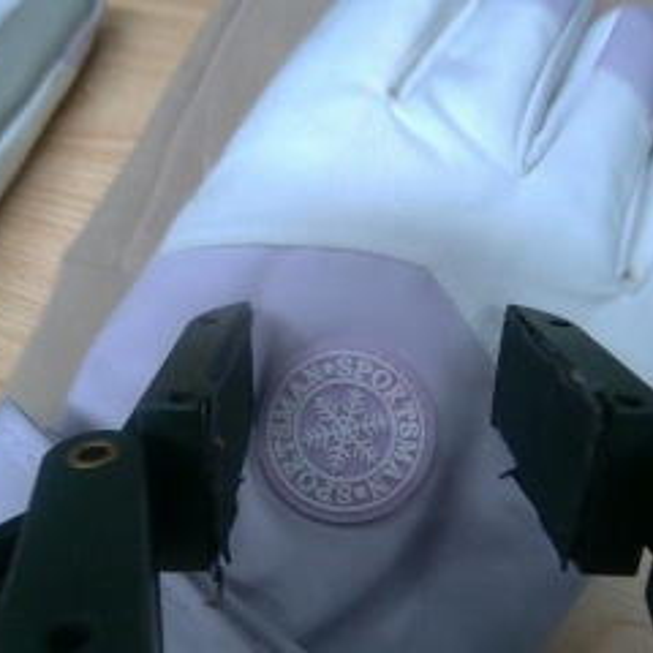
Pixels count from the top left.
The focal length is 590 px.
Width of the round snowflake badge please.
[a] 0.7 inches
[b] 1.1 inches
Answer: [b]
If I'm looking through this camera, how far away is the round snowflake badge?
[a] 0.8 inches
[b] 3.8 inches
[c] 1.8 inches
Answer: [b]
